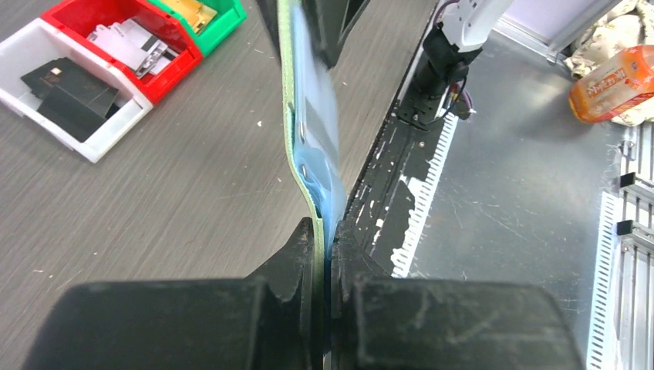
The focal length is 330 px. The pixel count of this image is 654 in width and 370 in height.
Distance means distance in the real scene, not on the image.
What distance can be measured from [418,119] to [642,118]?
1.781ft

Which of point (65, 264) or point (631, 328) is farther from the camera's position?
point (631, 328)

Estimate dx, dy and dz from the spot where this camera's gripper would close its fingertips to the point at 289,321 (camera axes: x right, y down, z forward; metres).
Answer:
(-0.003, 0.002, -0.102)

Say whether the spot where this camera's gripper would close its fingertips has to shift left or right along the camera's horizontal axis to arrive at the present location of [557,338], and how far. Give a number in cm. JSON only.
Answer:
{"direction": "right", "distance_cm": 2.4}

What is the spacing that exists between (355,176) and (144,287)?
0.55m

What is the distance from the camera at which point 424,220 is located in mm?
571

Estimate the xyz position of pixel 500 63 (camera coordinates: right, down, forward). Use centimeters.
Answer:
(39.1, -27.7, 74.1)

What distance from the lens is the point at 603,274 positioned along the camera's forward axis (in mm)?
611

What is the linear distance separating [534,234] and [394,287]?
69.0 centimetres

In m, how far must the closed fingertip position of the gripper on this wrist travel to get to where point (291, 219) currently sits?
0.38

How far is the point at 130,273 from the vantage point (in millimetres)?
454

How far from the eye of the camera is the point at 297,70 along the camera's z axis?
12.2cm

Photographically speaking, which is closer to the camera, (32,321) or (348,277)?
(348,277)

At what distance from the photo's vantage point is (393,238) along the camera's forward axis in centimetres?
54.8

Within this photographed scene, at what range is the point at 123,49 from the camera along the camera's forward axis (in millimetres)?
531

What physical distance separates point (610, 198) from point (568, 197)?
0.349 feet

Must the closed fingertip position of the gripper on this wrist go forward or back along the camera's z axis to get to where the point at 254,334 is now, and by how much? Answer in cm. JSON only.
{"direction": "back", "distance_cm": 11.3}

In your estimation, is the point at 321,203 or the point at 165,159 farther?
the point at 165,159

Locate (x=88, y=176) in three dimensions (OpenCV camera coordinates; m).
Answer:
(-0.349, -0.015, 0.483)

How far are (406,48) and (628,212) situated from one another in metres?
0.57

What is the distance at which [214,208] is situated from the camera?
0.51 metres

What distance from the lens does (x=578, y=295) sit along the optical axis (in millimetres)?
585

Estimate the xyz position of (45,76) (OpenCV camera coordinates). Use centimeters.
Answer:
(-41.6, -16.3, 48.7)

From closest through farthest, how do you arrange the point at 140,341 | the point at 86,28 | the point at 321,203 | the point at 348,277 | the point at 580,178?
the point at 140,341
the point at 348,277
the point at 321,203
the point at 86,28
the point at 580,178

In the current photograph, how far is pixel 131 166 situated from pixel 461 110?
0.60 m

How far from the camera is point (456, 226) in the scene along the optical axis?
0.58 meters

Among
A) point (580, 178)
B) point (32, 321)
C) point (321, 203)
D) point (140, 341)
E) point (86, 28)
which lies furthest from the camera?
point (580, 178)
